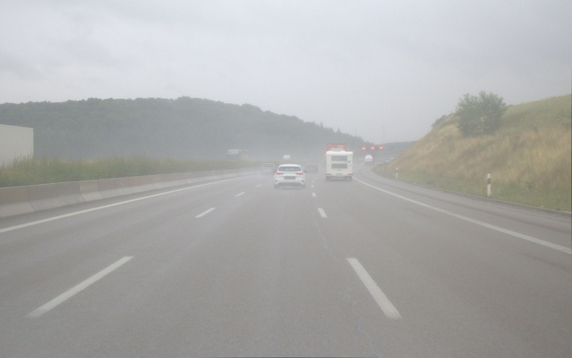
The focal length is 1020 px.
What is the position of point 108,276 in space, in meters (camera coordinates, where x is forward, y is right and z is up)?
(13.28, -2.28, -1.30)

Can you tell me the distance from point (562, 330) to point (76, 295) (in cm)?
540

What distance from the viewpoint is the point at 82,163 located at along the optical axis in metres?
39.3

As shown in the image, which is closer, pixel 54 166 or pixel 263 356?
pixel 263 356

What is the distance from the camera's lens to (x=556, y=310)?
34.7 ft

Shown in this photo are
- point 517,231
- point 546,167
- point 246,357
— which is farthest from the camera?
point 546,167

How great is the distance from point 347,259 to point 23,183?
1610cm

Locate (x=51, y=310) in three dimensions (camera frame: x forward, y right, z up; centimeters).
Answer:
(1045, -238, -137)

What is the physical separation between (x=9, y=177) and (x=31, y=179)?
131 centimetres

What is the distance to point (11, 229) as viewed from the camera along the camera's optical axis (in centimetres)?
2254

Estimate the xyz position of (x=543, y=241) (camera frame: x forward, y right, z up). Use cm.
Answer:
(1995, 508, -128)

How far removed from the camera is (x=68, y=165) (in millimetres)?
37156

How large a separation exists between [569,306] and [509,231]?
12.2 m

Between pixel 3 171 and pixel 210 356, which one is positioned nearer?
pixel 210 356

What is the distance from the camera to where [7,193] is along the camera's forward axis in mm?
26392

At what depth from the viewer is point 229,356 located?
803cm

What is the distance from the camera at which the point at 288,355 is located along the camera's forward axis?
26.5ft

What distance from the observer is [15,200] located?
2718 cm

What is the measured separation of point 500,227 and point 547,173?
2561 centimetres

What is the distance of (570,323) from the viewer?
9780 mm

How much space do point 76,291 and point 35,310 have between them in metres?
1.53

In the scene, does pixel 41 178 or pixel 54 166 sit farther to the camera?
pixel 54 166

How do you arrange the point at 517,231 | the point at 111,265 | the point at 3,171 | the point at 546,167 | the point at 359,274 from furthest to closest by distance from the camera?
the point at 546,167
the point at 3,171
the point at 517,231
the point at 111,265
the point at 359,274
